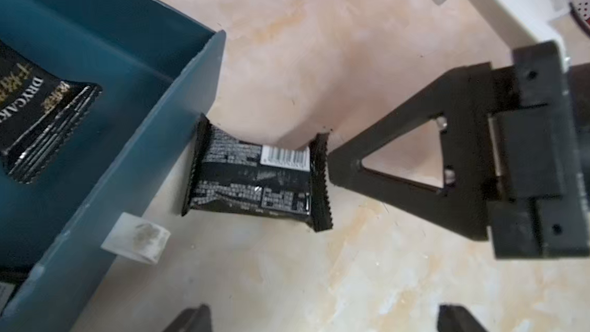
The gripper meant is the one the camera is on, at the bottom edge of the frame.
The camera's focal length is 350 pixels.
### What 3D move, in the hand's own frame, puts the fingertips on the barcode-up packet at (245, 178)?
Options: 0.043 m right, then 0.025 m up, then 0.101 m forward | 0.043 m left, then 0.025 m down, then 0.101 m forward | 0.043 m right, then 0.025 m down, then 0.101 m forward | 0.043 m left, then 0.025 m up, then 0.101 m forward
0.043 m left, then 0.025 m down, then 0.101 m forward

